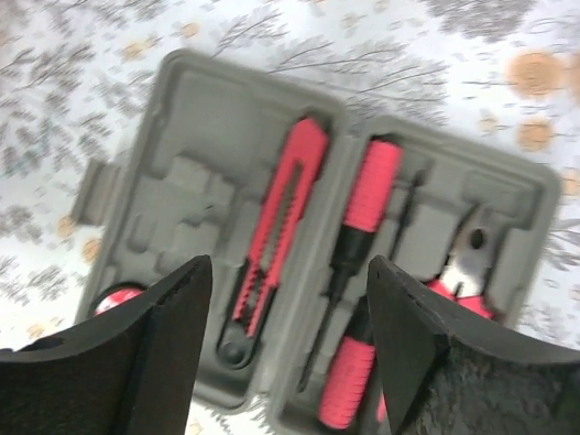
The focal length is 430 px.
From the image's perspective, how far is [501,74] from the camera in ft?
0.882

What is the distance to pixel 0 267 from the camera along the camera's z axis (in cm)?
29.6

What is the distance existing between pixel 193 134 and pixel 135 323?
21.3 centimetres

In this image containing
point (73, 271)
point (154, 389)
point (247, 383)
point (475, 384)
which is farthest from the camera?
point (73, 271)

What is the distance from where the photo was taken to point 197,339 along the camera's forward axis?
0.130 metres

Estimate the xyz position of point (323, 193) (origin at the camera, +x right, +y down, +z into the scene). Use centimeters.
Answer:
(1.9, -1.4, 25.5)

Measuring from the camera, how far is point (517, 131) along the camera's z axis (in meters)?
0.269

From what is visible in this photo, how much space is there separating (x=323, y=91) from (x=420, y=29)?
7.4cm

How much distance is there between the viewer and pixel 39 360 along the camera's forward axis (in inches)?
2.29

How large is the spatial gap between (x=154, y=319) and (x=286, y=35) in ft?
0.773

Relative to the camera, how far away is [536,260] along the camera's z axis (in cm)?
24.6

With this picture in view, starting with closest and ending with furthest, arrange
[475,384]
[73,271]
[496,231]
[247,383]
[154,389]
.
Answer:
[475,384] < [154,389] < [496,231] < [247,383] < [73,271]

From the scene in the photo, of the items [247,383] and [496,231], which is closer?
[496,231]

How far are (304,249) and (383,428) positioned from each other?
118mm

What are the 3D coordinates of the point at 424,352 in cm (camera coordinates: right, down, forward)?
(2.8, 2.8, 8.8)

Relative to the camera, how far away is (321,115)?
0.261 m

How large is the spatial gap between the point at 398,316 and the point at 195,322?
0.059 metres

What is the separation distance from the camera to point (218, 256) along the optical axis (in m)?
0.269

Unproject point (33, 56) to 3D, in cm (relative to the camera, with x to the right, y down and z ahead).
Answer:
(-17.7, -11.1, 29.3)

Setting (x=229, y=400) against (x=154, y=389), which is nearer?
(x=154, y=389)

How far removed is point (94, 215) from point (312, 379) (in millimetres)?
165

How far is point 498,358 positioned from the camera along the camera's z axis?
0.201ft
